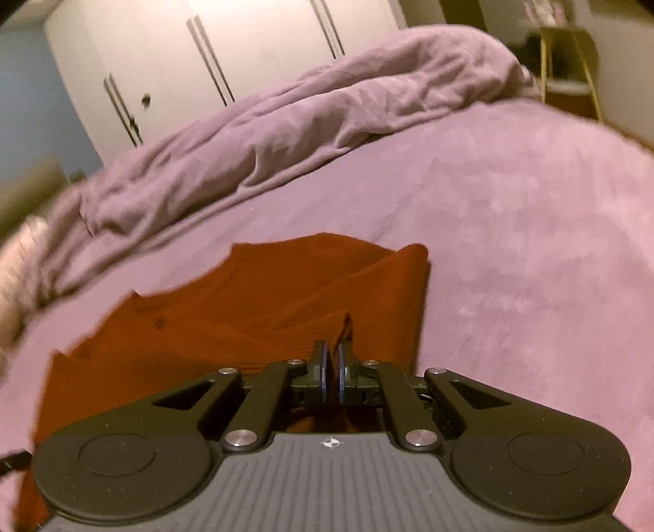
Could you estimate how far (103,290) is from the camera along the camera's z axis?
1.507 ft

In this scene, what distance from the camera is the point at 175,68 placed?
1.508m

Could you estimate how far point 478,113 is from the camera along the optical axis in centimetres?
41.8

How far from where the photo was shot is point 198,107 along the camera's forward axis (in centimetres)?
172.3

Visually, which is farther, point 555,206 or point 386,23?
point 386,23

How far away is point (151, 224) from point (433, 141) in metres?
0.500

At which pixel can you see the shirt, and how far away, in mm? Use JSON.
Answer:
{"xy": [266, 295], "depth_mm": 250}

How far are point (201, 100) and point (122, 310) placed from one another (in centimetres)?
194.6

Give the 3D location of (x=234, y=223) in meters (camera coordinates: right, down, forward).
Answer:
(-0.140, -0.077, 0.417)

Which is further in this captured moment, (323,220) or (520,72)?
(520,72)

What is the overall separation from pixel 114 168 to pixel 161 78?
4.271ft

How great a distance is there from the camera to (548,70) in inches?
46.52

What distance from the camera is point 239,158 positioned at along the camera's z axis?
1.516 ft

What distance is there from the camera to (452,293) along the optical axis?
188mm

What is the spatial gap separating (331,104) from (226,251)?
0.306 meters

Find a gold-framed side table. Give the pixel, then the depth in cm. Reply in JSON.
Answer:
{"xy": [544, 65], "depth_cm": 107.6}

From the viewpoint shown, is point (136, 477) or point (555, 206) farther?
point (555, 206)

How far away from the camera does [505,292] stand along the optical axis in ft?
0.560

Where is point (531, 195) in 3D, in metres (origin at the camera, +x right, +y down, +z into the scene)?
(0.181, -0.074, 0.227)
